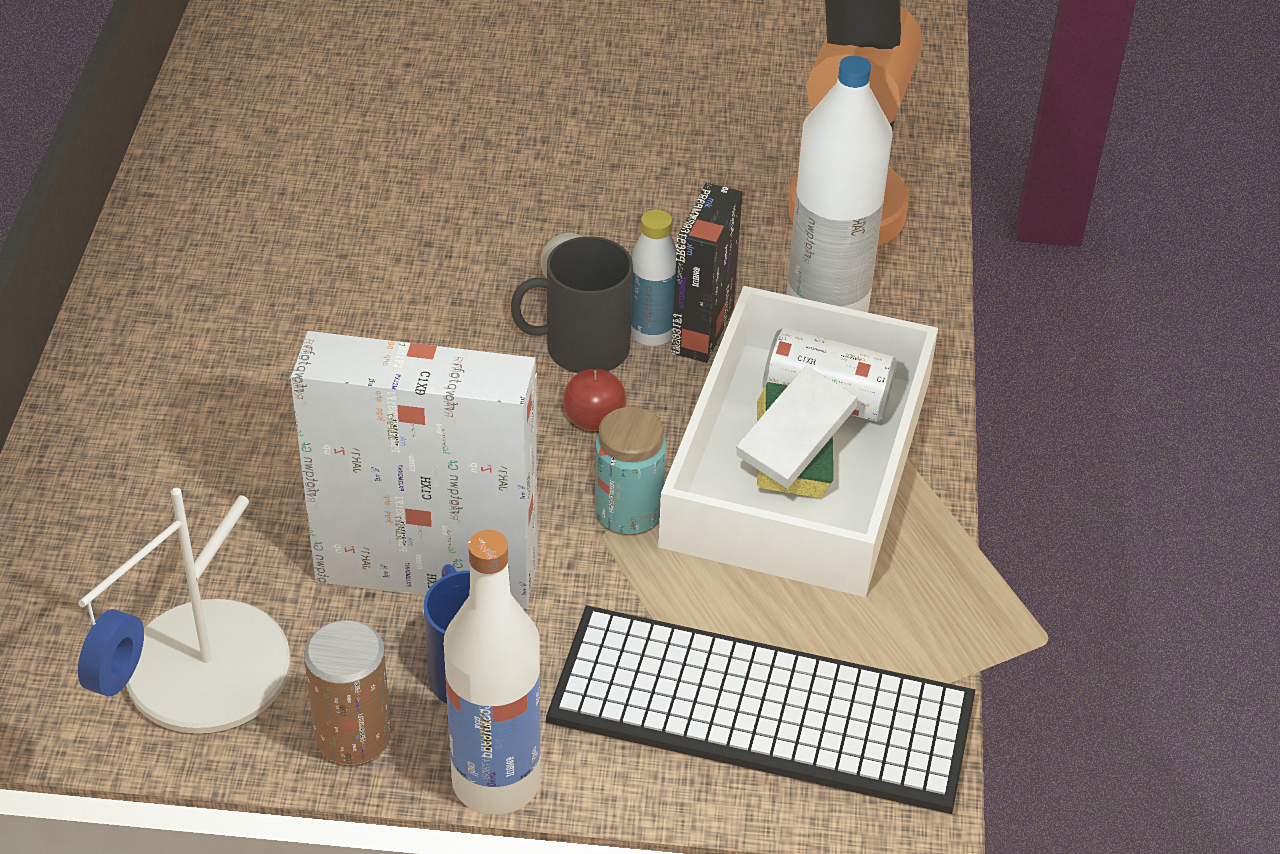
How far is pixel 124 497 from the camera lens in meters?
2.079

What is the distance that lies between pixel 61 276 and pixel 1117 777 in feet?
5.191

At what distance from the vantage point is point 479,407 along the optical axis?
5.960ft

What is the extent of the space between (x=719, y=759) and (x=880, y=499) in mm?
295

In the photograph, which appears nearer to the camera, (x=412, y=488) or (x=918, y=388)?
(x=412, y=488)

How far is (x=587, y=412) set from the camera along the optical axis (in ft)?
6.955

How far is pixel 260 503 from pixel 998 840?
4.178 ft

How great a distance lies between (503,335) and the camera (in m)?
2.251

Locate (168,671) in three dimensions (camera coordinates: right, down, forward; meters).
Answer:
(-0.415, 0.215, 1.917)

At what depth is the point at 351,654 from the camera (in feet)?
5.902

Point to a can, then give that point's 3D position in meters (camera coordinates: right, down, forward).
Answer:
(836, 366), at (0.191, -0.059, 2.120)

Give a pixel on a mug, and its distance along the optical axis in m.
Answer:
(581, 314), 2.156 m

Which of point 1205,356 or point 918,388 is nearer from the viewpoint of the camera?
point 918,388

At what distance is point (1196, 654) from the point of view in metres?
3.139

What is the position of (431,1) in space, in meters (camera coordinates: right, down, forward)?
(-0.255, -0.520, 2.666)

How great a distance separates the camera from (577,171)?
96.16 inches

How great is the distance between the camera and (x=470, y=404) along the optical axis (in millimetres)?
1816

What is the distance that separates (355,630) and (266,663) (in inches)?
5.86

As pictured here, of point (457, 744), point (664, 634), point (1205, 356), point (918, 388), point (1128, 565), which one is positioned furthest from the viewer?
point (1205, 356)
